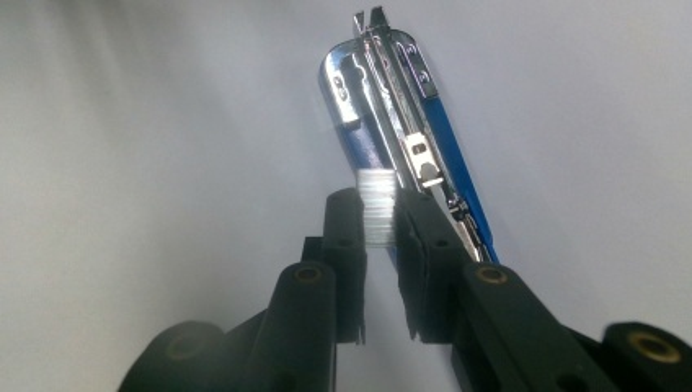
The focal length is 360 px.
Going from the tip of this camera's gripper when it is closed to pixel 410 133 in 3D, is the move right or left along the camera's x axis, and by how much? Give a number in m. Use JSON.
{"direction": "right", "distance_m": 0.022}

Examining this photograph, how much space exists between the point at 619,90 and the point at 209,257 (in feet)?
0.80

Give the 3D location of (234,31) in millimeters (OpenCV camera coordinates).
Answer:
(-67, -101, 215)

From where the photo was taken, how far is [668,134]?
0.19 meters

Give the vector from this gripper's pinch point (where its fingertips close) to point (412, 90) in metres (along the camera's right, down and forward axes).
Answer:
(0.024, -0.059, 0.058)

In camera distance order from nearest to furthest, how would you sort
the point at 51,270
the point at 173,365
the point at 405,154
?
the point at 173,365 < the point at 405,154 < the point at 51,270

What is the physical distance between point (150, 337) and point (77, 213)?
8.0cm

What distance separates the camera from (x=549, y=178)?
187 mm

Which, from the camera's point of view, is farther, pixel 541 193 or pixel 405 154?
pixel 541 193

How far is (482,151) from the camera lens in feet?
0.63

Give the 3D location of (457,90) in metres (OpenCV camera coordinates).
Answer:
(0.064, -0.060, 0.201)

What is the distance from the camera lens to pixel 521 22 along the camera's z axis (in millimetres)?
209

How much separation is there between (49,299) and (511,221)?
0.794 feet

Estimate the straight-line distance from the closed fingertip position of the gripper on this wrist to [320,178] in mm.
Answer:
84

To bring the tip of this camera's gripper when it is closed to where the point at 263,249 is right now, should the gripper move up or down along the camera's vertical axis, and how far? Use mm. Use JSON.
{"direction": "down", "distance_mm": 19}

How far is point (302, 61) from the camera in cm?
20.9

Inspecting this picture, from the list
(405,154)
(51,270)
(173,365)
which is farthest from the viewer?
(51,270)

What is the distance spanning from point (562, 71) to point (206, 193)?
21.2 centimetres

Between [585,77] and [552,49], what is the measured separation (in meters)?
0.02

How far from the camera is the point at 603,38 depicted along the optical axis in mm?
205

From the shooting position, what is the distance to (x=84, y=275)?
7.23 inches

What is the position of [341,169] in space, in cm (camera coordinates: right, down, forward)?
(-0.1, -1.5, 19.3)

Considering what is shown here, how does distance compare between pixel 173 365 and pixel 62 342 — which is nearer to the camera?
pixel 173 365

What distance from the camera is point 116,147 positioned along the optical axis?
200mm

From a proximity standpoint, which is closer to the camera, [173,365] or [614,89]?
[173,365]

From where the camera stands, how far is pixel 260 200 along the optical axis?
19.0 centimetres

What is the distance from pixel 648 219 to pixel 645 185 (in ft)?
0.06
